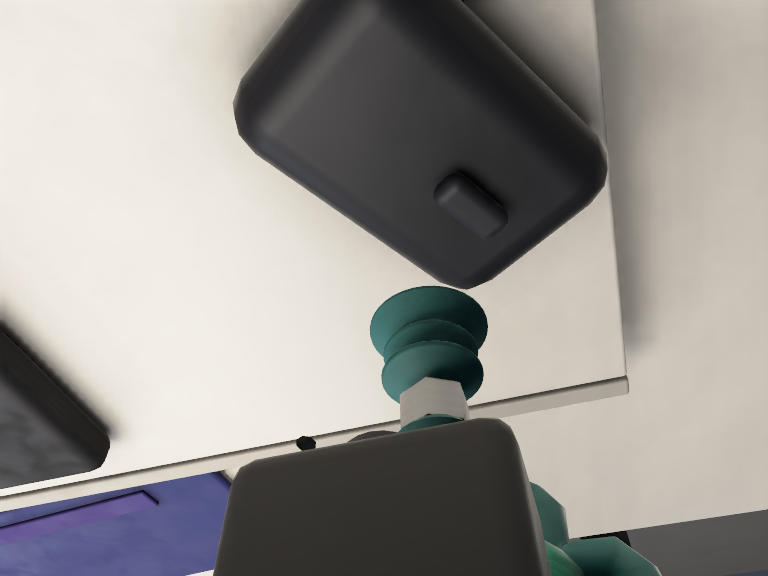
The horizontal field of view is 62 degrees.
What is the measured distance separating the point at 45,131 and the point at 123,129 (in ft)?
0.09

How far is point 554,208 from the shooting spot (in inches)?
8.01

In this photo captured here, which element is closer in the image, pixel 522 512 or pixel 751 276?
pixel 522 512

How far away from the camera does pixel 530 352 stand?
0.967 ft

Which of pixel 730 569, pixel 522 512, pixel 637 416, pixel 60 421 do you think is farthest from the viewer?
pixel 730 569

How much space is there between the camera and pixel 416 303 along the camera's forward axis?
0.13 m

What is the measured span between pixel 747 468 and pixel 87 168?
1.362ft

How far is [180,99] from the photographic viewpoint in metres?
0.21

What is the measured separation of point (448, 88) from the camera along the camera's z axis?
6.95 inches

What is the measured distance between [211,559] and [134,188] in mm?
337

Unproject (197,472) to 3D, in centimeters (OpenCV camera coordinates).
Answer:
(-10.4, 10.3, 35.5)

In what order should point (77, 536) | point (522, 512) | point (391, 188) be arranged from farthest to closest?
point (77, 536), point (391, 188), point (522, 512)

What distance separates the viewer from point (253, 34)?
0.20 m

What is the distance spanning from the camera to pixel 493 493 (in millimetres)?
59

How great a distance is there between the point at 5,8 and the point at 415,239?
5.66 inches

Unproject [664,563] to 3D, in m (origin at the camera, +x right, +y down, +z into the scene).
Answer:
(0.930, 0.914, 2.110)

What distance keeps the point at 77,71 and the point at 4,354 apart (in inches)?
5.40

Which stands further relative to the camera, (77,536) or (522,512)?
(77,536)

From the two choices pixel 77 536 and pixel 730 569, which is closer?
pixel 77 536

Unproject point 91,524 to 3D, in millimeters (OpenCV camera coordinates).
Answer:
(-200, 162, 436)

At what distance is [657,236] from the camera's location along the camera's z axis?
0.28 m

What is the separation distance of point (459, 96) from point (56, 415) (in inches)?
9.43

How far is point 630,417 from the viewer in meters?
0.37
